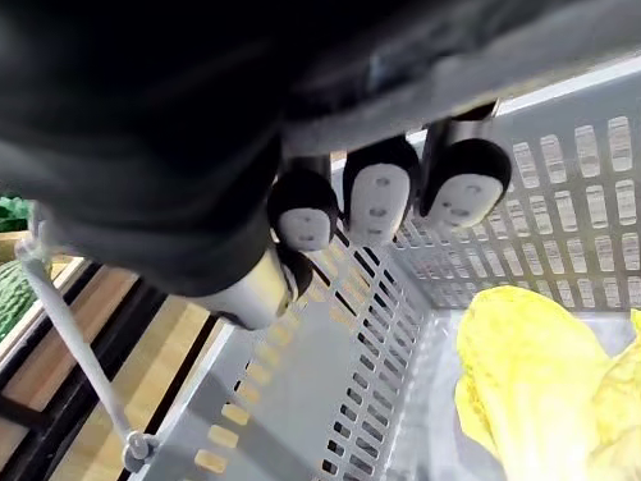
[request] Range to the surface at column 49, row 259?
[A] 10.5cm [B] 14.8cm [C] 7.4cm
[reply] B
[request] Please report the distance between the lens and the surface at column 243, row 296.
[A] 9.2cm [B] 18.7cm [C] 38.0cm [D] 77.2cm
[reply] A
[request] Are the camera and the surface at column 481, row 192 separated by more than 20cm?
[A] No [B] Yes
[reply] A
